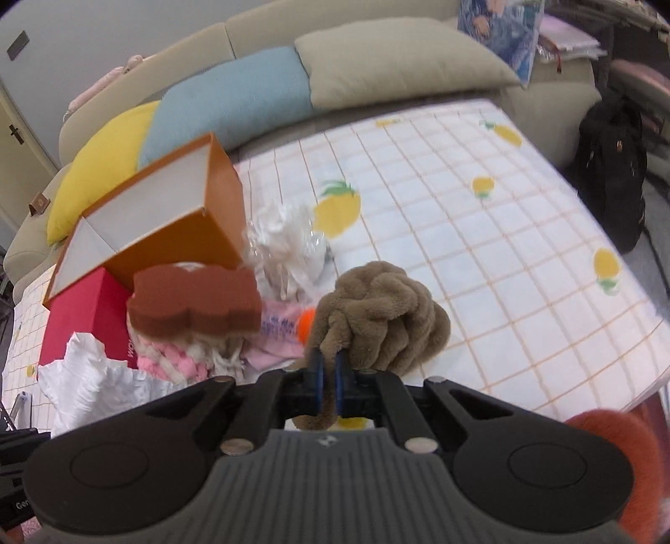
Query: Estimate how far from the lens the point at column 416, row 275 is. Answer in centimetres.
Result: ~30.9 cm
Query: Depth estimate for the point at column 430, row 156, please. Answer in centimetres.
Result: ~41.1 cm
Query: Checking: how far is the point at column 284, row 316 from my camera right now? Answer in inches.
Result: ~11.2 in
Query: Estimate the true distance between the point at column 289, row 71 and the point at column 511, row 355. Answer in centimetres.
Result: ~64.2 cm
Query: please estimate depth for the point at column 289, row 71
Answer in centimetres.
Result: ~54.9 cm
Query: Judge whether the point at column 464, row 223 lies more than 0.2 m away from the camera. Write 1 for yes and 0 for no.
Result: 1
